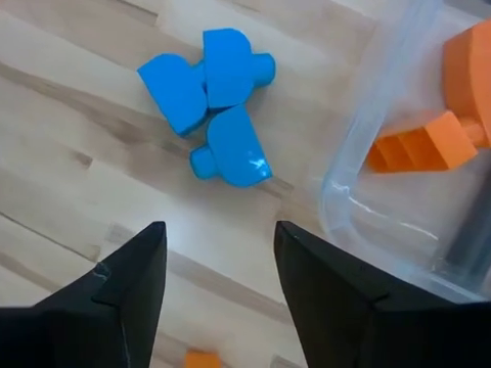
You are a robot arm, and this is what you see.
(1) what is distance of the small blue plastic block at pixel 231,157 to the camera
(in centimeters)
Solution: 27.0
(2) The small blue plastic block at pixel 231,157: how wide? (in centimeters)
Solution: 5.8
